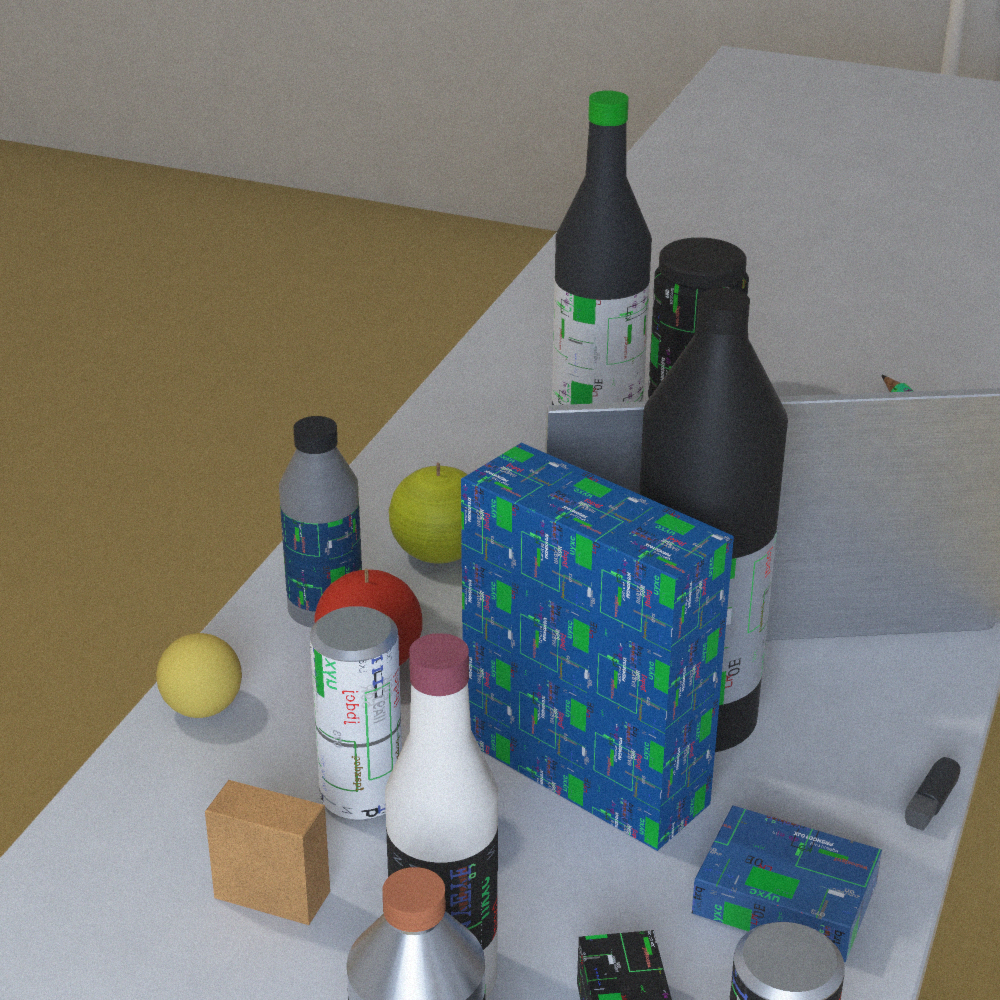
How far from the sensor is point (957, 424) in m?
1.20

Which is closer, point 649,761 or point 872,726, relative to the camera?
point 649,761

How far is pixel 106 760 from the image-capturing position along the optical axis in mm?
1204

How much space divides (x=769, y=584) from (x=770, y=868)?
18.6 centimetres

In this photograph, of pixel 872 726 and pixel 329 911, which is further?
pixel 872 726

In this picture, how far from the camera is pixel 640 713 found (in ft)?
3.58

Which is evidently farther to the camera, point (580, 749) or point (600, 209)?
point (600, 209)

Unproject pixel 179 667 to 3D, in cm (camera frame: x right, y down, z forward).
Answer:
(-21.1, 11.0, 120.9)

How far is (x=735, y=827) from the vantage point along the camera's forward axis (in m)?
1.11

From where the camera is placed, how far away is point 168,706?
1.25 m

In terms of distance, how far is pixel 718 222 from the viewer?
6.324ft

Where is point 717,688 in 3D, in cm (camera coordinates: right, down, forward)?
(13.2, 11.4, 111.6)

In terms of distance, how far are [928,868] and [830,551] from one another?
0.783 ft

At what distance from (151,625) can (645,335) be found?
4.479 feet

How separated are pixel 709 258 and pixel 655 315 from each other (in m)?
0.07

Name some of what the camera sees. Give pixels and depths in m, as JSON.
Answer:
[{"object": "box", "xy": [786, 877], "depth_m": 1.075}]

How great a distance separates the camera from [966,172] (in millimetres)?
2043

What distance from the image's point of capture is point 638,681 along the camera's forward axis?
42.51 inches
